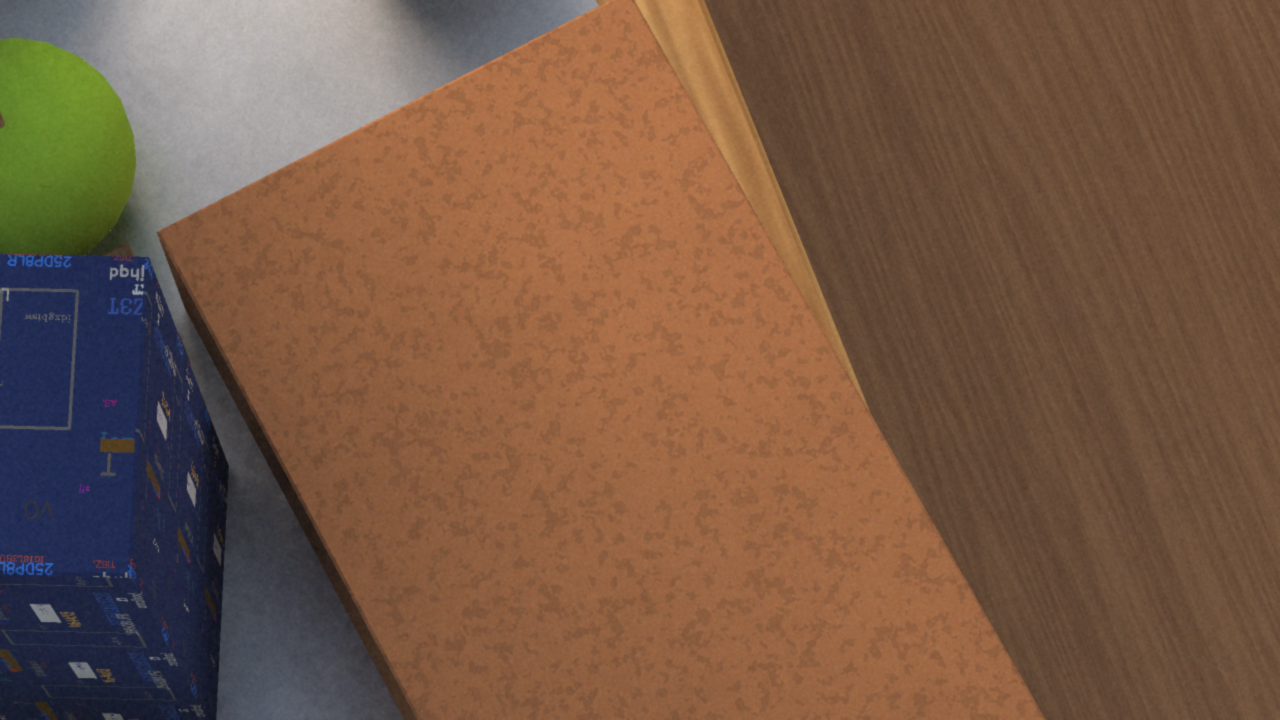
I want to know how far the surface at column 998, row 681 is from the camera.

Around 108.6 cm

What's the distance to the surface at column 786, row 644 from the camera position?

Around 108.8 cm

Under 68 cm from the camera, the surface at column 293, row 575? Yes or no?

No

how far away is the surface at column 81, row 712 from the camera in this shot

Around 112.8 cm

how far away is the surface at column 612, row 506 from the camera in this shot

Around 109.7 cm

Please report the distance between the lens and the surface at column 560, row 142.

Around 112.1 cm

